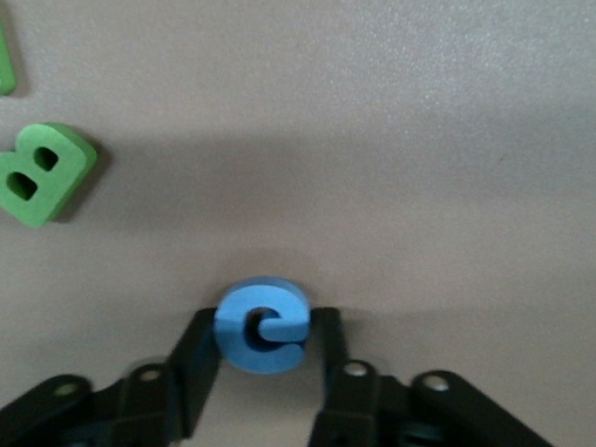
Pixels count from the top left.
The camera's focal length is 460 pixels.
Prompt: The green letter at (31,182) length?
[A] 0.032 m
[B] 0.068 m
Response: A

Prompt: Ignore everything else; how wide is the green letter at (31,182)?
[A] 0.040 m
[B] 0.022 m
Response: B

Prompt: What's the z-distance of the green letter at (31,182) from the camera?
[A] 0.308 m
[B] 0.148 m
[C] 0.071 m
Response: B

